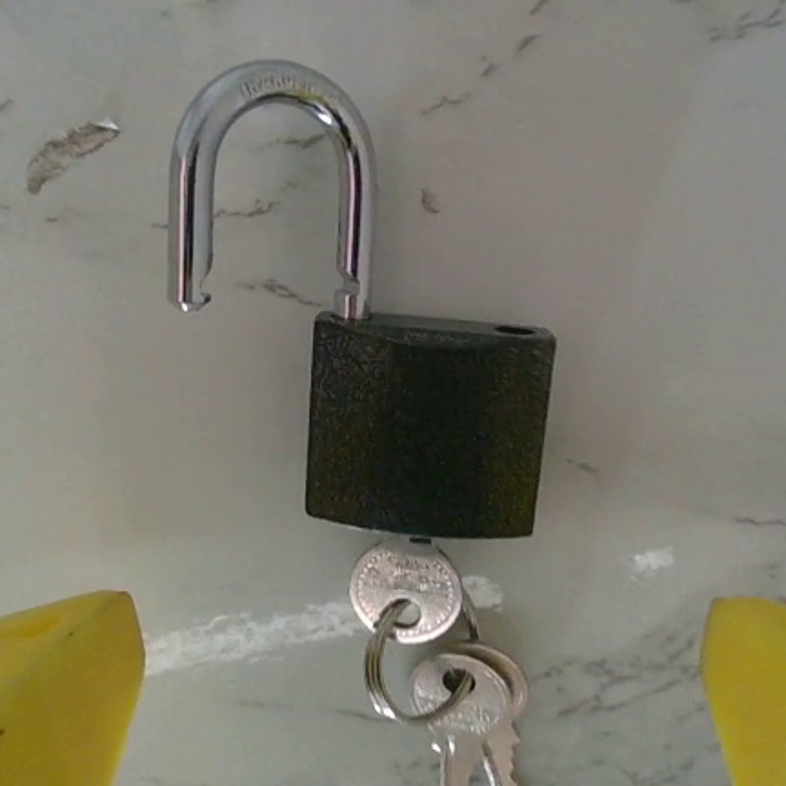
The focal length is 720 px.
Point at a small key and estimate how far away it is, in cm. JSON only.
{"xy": [412, 572], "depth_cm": 10.7}
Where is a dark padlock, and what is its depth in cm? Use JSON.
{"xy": [428, 408], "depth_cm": 9.4}
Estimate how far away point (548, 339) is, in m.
0.09
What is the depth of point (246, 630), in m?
0.11
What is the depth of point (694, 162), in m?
0.10
